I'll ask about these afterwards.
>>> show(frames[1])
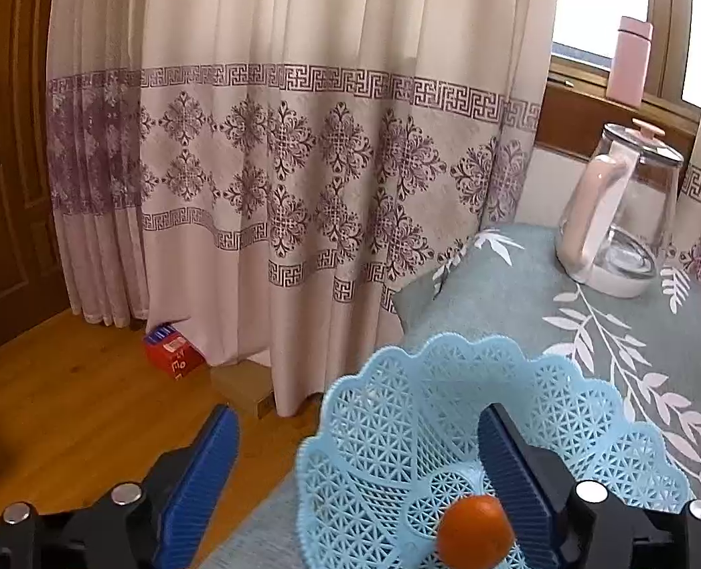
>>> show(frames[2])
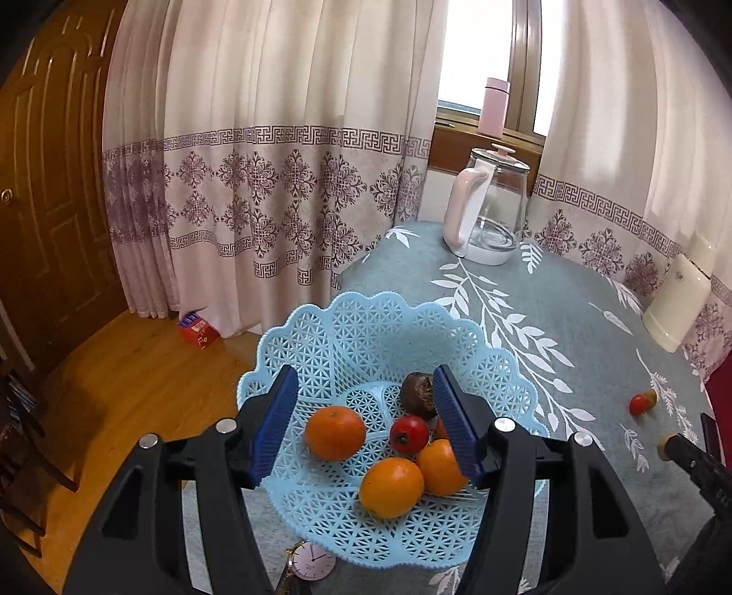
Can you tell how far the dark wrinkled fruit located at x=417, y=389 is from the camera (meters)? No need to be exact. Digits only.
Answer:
0.21
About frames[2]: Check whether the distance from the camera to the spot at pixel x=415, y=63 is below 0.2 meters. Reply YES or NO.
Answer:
NO
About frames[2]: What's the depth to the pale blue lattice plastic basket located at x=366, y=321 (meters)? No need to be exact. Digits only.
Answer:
0.25
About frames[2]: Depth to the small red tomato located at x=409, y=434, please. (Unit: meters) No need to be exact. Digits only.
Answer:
0.17
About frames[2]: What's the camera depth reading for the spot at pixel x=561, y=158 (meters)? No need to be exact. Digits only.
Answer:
0.44
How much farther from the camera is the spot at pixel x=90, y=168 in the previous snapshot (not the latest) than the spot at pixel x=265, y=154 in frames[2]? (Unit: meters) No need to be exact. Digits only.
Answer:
0.41
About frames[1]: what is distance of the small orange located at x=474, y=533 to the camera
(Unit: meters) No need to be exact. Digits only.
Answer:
0.14
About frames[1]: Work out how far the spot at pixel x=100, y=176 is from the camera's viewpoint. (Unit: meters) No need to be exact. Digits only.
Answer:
1.07
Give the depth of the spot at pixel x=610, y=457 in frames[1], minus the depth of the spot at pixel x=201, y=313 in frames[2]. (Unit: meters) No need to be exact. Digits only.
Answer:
-0.97
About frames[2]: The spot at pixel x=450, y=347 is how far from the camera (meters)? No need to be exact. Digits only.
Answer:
0.25
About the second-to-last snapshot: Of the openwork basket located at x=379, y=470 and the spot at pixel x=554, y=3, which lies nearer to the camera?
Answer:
openwork basket located at x=379, y=470
